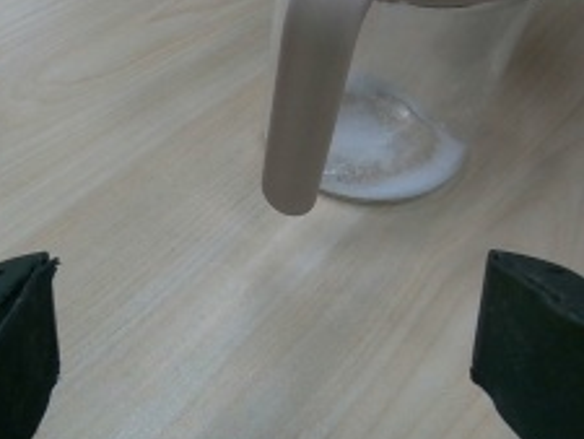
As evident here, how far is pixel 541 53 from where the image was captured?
0.966 ft

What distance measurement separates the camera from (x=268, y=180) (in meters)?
0.17

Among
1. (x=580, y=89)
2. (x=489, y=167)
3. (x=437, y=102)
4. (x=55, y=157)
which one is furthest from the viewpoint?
(x=580, y=89)

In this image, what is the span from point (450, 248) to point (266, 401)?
8.7cm

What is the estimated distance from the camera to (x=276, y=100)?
5.87 inches

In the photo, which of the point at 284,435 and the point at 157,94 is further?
the point at 157,94

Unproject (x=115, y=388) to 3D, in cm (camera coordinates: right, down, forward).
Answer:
(-4.9, 4.7, 15.0)

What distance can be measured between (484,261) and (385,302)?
0.04 meters

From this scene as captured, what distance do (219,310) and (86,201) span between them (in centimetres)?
6.6

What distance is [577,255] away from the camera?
0.20 metres

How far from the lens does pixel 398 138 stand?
188 millimetres

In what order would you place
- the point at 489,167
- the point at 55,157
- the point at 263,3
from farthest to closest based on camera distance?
1. the point at 263,3
2. the point at 489,167
3. the point at 55,157

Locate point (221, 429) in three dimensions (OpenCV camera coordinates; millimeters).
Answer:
(-19, 56, 146)

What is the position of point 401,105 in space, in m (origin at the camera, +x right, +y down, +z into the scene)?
(0.032, -0.035, 0.179)

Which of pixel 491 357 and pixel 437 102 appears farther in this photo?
pixel 437 102

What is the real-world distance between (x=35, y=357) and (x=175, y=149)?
5.69 inches

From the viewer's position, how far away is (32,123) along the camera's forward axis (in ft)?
0.72

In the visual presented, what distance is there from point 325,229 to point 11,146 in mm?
125

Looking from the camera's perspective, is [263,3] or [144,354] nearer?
[144,354]

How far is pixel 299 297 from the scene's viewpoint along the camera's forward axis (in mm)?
179

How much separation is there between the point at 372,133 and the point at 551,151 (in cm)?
9.6

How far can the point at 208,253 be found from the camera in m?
0.19

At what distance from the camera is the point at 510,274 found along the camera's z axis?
92 mm
